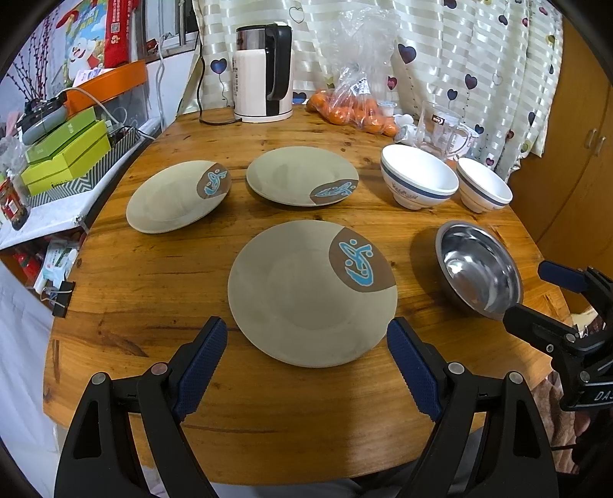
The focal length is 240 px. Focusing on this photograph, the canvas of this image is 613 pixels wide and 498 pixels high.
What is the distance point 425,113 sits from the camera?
0.341m

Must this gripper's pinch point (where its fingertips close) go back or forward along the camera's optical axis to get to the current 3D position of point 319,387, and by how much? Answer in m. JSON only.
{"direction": "forward", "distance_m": 0.030}

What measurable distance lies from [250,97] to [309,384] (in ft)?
1.723

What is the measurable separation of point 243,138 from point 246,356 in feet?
1.290

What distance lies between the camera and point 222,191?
0.264 metres

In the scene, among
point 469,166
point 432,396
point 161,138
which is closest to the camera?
point 432,396

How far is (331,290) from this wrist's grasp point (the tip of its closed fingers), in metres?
0.083

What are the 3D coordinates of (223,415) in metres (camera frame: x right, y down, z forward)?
(-0.061, 0.119, 0.140)

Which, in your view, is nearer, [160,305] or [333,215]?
[160,305]

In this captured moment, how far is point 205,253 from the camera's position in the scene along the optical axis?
0.760 feet

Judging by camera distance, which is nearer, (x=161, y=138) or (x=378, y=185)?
(x=378, y=185)

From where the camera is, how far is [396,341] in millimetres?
101

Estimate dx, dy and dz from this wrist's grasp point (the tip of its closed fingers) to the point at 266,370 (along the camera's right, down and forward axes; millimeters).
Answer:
(-29, 53, 35)

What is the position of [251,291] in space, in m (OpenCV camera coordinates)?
(-0.046, 0.030, 0.197)

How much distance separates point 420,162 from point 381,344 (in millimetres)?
263

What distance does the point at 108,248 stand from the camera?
0.224 m

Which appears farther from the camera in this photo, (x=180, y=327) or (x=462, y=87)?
(x=462, y=87)

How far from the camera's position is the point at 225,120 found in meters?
0.474

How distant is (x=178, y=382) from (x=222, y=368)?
11.2cm

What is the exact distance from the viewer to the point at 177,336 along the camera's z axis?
0.574 feet

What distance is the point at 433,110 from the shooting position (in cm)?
32.0

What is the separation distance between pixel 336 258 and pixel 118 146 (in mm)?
529

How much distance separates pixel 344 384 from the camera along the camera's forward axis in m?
0.163

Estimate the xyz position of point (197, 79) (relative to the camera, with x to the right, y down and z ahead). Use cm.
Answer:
(-28.7, -47.7, 45.0)

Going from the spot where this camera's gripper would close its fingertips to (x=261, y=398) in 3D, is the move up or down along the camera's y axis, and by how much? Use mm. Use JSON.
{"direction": "down", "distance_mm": 71}

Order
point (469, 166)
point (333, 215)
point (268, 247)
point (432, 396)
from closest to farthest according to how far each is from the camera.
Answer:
1. point (432, 396)
2. point (268, 247)
3. point (333, 215)
4. point (469, 166)

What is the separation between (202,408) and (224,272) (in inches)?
5.00
